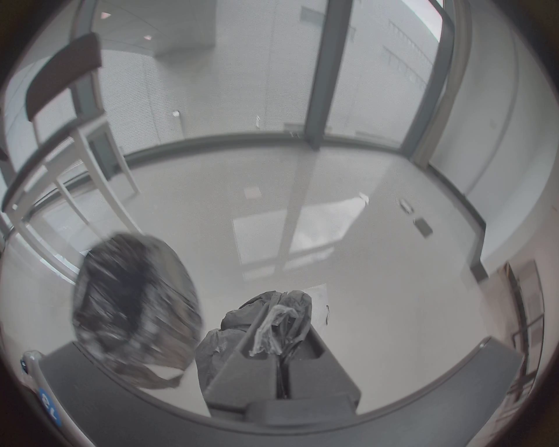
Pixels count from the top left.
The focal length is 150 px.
distance from the spot at pixel (291, 245) to the spot at pixel (156, 267) (cm)	39.2
depth order the spot at pixel (147, 272) vs the spot at pixel (390, 110) - farther	spot at pixel (390, 110)
the spot at pixel (291, 245) distance to camera (cm)	49.8
estimated 3D distance, the spot at pixel (189, 109) to the spot at pixel (147, 272) (cm)	101.8
camera-to-spot at pixel (346, 253) distance (cm)	50.1
3D distance between the spot at pixel (390, 110) and the spot at pixel (346, 253) (cm)	163.0
the spot at pixel (163, 226) or the spot at pixel (189, 109) in front	spot at pixel (163, 226)
